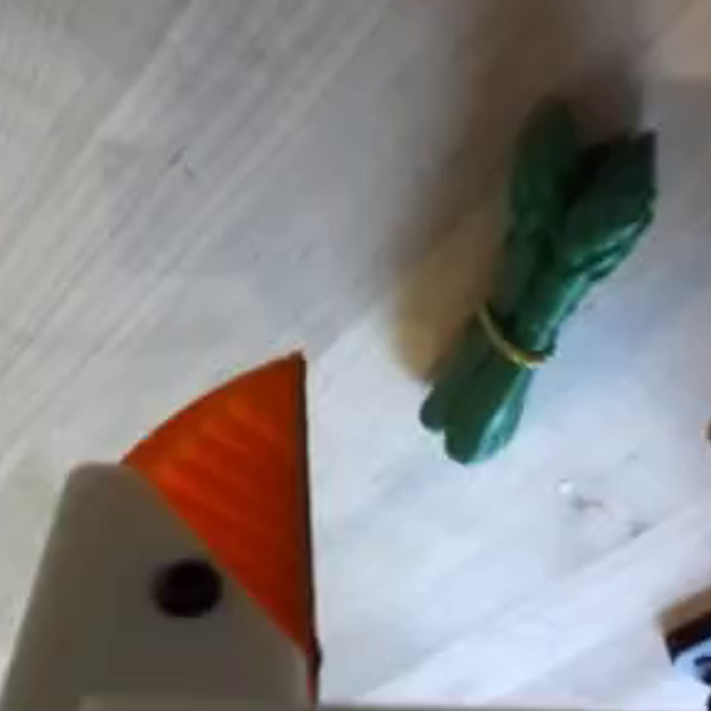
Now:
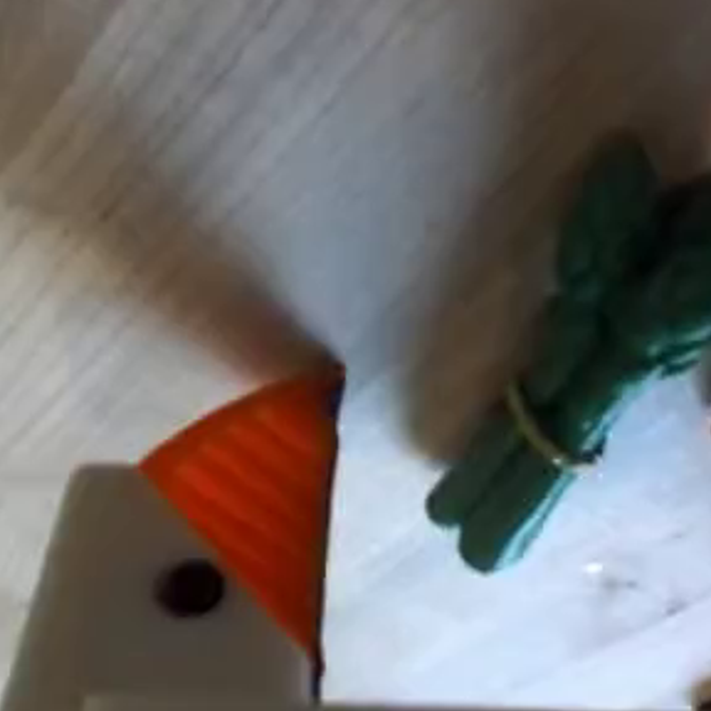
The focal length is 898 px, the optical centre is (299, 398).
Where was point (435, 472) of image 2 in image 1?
[425, 386]
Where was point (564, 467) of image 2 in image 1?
[523, 363]
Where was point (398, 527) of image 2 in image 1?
[398, 441]
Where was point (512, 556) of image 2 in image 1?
[488, 446]
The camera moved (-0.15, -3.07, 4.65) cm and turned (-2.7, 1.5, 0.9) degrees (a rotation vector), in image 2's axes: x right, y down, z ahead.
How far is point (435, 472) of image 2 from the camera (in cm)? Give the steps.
Match in image 1: (425, 386)
Lens distortion: small
Without the rotation = (425, 386) rotated by (2.7, -1.5, -0.9) degrees = (401, 342)
Disparity in y = 342 - 472 = -130 px
Pixels from centre = 342 - 398 = -56 px
Depth = (focal length * move down - pixels from centre * move ahead) / disparity = (898 * (-3.07) - (-56) * 4.65) / (-130) = (-2756.86 - (-260.4)) / (-130) = -2496.46 / (-130) = 19.2 cm
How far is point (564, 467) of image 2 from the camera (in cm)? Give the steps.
Match in image 1: (523, 363)
Lens distortion: small
Without the rotation = (523, 363) rotated by (2.7, -1.5, -0.9) degrees = (498, 318)
Disparity in y = 318 - 467 = -149 px
Pixels from centre = 318 - 398 = -80 px
Depth = (focal length * move down - pixels from centre * move ahead) / disparity = (898 * (-3.07) - (-80) * 4.65) / (-149) = (-2756.86 - (-372)) / (-149) = -2384.86 / (-149) = 16.0 cm
